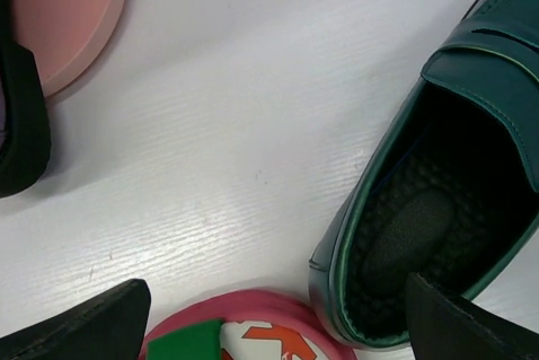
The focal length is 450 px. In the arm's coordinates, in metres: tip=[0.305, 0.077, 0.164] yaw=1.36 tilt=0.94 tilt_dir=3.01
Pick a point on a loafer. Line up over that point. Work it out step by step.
Loafer: pixel (483, 148)
Spot straight below the gripper: (307, 274)
Error right in the picture: about 0.099 m
Error up in the picture: about 0.067 m
Picture right, in the arm's axes = (cos(yaw), sin(yaw)) = (cos(1.36), sin(1.36)) = (0.209, 0.978)
Picture up, in the arm's axes = (-sin(yaw), cos(yaw)) = (-0.978, 0.209)
Move = error right * picture right + error up * picture up = 0.099 * (0.209, 0.978) + 0.067 * (-0.978, 0.209) = (-0.045, 0.111) m
New position = tip + move = (0.305, 0.077) + (-0.045, 0.111) = (0.260, 0.188) m
Distance to move = sqrt((-0.045)^2 + 0.111^2) = 0.120 m
Lined up before moving (within 0.02 m)? 0.120 >= 0.02, so no
